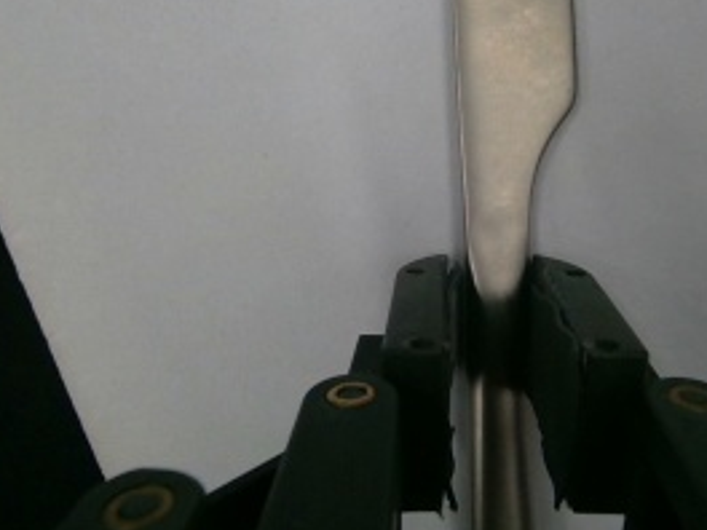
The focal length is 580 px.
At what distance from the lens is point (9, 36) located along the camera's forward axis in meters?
0.108

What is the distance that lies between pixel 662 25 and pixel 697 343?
2.25 inches

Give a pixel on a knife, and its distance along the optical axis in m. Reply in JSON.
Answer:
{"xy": [512, 111], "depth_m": 0.085}

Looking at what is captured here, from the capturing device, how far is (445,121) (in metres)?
0.099

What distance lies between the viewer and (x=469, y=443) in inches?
3.71

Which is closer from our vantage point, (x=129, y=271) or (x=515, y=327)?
(x=515, y=327)

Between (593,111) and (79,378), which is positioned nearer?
(593,111)

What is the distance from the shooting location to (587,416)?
2.61 inches

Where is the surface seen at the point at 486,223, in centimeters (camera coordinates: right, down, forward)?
(2.1, -0.6, 8.8)

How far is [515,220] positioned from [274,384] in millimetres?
54

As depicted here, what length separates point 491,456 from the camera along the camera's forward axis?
0.303ft

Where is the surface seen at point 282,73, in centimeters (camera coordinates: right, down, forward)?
(-1.2, -3.3, 10.3)

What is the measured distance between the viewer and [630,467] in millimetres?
66

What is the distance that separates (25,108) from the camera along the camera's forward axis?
0.109 m

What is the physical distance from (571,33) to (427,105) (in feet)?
0.088

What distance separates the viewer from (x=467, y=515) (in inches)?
3.80

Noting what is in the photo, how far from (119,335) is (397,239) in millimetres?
54
